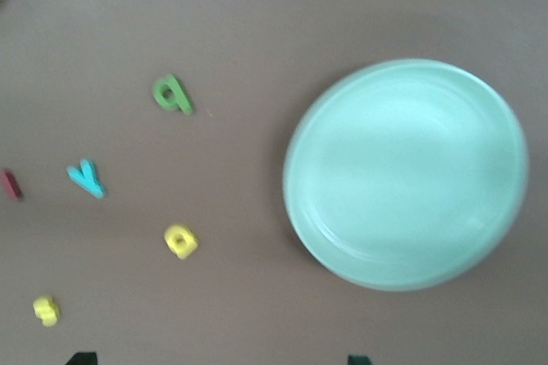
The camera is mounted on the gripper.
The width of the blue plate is 8 inches.
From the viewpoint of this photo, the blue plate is 15 inches away.
